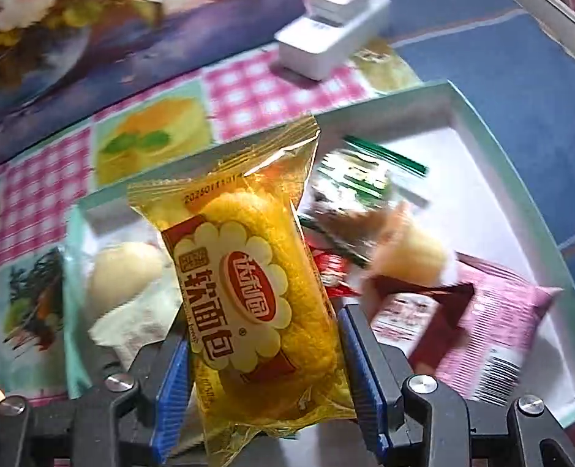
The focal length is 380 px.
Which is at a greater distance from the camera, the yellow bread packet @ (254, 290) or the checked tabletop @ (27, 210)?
the checked tabletop
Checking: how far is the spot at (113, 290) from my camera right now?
197 mm from the camera.
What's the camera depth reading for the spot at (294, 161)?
It's 118 mm away.
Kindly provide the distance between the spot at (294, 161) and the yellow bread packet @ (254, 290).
44 mm or so.
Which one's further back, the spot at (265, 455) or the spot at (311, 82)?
The spot at (311, 82) is the farther one.
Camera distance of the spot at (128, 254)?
204 mm, roughly.
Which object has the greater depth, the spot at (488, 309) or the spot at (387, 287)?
The spot at (387, 287).
